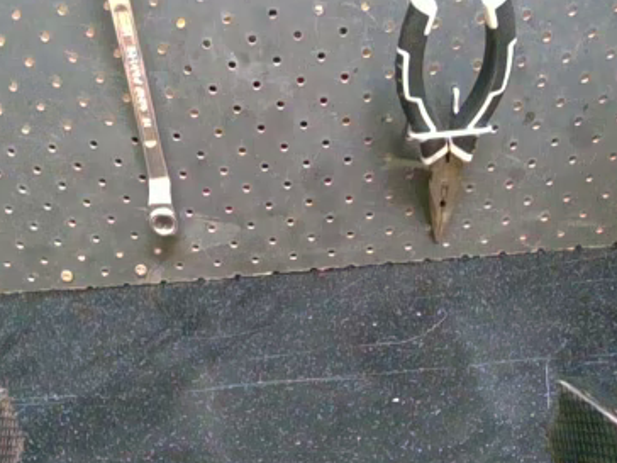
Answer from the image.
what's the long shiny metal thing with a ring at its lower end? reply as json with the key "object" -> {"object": "wrench"}
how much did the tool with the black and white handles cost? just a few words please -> can't tell from the photo
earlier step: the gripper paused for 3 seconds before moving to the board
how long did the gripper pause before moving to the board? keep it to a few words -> 3 seconds
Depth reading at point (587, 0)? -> 12.4 in or so.
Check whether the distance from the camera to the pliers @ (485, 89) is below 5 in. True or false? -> False.
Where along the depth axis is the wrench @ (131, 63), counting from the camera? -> 11.9 in or so.
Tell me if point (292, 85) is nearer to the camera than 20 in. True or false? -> True.
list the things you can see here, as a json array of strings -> ["wrench", "pliers", "pegboard", "dark speckled surface", "gripper fingers"]
